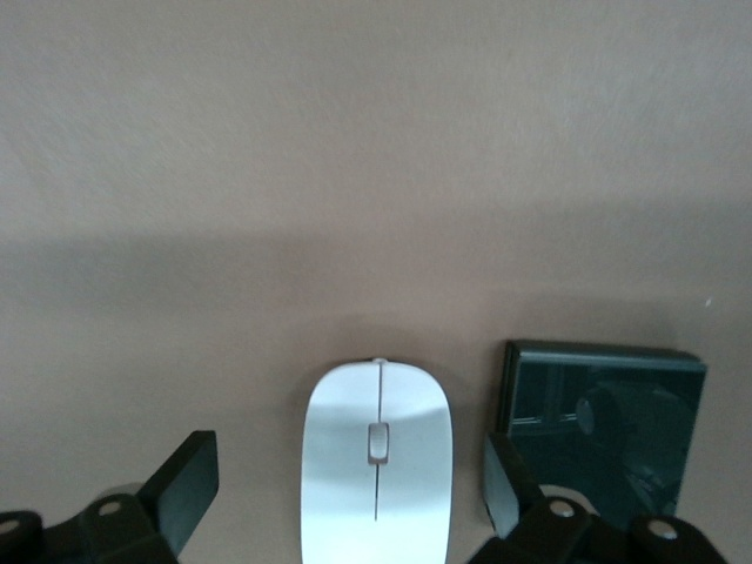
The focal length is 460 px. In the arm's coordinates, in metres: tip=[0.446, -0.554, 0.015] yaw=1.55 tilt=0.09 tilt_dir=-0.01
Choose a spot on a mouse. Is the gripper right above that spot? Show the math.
Mouse: pixel (377, 431)
Spot straight below the gripper: (351, 458)
Offset right in the picture ≈ 0.010 m
Offset up in the picture ≈ 0.009 m
Picture right, in the arm's axes = (cos(yaw), sin(yaw)) = (cos(1.55), sin(1.55)) = (0.021, 1.000)
Picture up, in the arm's axes = (-sin(yaw), cos(yaw)) = (-1.000, 0.021)
Move = offset right * picture right + offset up * picture up = 0.010 * (0.021, 1.000) + 0.009 * (-1.000, 0.021) = (-0.009, 0.010) m
New position = tip + move = (0.446, -0.554) + (-0.009, 0.010) = (0.437, -0.544) m
Distance to move = sqrt((-0.009)^2 + 0.010^2) = 0.013 m
Lined up (within 0.02 m)? 0.013 < 0.02, so yes
